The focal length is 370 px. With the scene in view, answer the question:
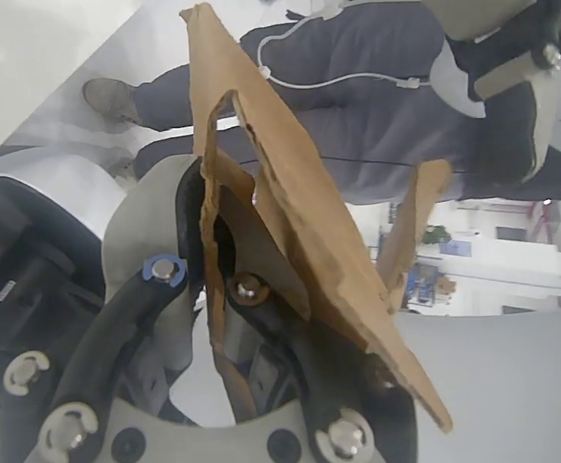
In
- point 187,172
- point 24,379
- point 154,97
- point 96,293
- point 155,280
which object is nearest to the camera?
point 24,379

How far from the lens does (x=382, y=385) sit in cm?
8.0

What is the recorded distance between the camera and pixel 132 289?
0.082m

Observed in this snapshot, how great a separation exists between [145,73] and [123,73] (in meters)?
0.118

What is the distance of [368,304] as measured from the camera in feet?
0.263

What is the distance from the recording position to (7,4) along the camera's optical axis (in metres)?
0.198

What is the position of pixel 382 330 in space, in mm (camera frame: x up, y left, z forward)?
(-20, -20, 82)

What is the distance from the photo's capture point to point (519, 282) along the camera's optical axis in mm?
4838

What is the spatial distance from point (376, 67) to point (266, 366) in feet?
2.554

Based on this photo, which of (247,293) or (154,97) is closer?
(247,293)

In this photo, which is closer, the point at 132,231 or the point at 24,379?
the point at 24,379

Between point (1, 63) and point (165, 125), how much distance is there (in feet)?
2.603

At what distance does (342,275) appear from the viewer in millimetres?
77

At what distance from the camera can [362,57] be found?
29.78 inches

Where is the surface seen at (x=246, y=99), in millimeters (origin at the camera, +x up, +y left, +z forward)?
(32, 8, 87)

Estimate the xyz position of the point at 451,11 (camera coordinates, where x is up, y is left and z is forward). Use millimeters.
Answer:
(99, -78, 170)

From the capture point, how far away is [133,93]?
96.1 centimetres

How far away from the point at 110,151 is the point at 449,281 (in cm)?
495.8

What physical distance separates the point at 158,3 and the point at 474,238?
495.3 cm

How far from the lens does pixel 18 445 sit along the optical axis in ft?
0.190

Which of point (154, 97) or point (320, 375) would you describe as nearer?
point (320, 375)

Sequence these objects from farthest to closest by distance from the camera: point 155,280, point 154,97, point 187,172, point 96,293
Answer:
point 154,97
point 96,293
point 187,172
point 155,280
